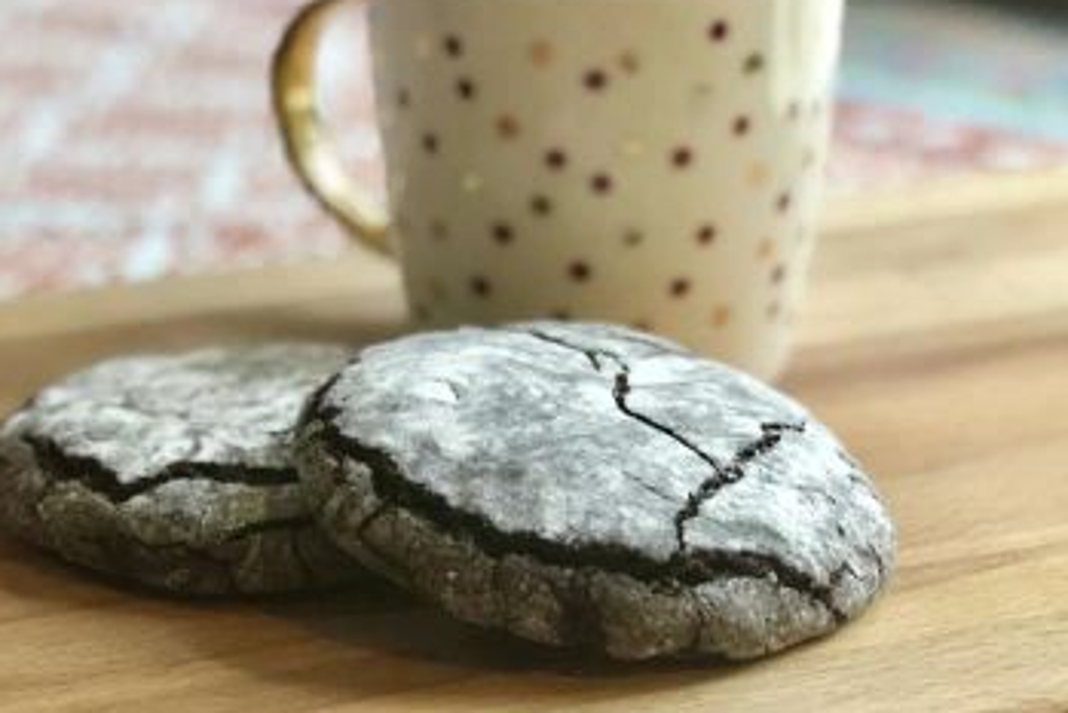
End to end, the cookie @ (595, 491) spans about 0.086 m.
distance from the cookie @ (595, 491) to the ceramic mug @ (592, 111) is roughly 0.103 m
